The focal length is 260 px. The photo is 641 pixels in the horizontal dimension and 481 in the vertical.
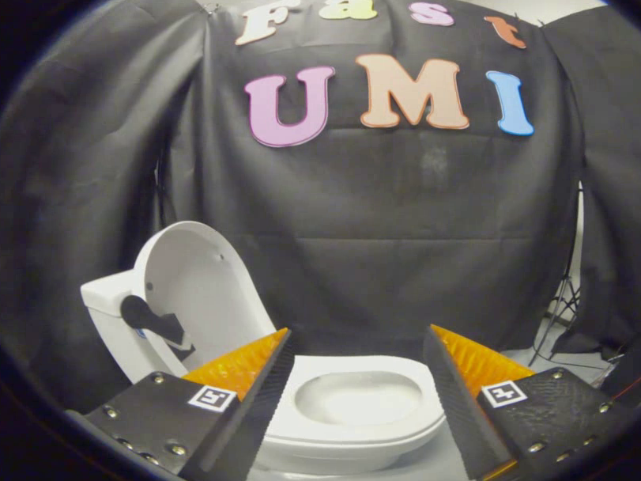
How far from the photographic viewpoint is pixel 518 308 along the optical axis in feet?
2.311

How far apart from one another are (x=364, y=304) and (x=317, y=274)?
18.1cm

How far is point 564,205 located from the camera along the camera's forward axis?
24.42 inches

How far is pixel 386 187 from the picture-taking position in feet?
2.374

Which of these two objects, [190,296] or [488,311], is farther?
[488,311]

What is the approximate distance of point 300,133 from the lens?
0.743m

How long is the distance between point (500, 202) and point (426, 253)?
0.310 m

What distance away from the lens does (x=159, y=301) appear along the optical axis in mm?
330

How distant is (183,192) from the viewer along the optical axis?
0.756m

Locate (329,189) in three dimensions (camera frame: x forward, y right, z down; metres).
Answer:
(0.752, 0.025, -0.172)

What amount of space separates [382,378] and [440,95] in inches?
35.69

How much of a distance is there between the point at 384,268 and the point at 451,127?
21.59 inches

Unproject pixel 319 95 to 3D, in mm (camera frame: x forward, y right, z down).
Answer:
(700, -21, -522)

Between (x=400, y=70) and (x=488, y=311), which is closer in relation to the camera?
(x=400, y=70)

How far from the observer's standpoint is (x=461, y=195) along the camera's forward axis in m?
0.685

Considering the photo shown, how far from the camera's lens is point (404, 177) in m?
0.711

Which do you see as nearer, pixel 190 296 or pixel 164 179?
pixel 190 296
